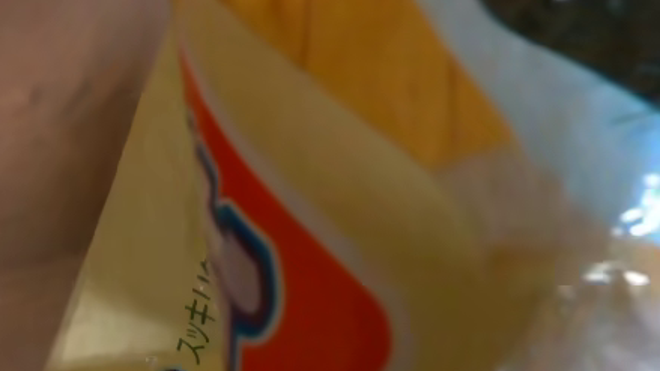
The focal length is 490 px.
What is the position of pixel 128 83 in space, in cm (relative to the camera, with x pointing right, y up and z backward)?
(-14.3, 7.3, -34.0)

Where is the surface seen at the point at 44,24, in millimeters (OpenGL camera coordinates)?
(-196, 110, -324)

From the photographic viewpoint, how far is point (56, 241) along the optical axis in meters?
0.339

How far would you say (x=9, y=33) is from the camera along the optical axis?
0.319 meters

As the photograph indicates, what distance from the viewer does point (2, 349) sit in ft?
1.109

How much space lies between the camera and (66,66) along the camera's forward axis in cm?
32.9

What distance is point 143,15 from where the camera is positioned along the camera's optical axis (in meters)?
0.338

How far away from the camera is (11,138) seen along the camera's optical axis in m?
0.326

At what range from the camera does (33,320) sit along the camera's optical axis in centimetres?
34.1

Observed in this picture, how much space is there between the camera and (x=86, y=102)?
33.5 centimetres

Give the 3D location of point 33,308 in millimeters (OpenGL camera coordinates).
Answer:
(-210, -87, -340)

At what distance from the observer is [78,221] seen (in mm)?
341
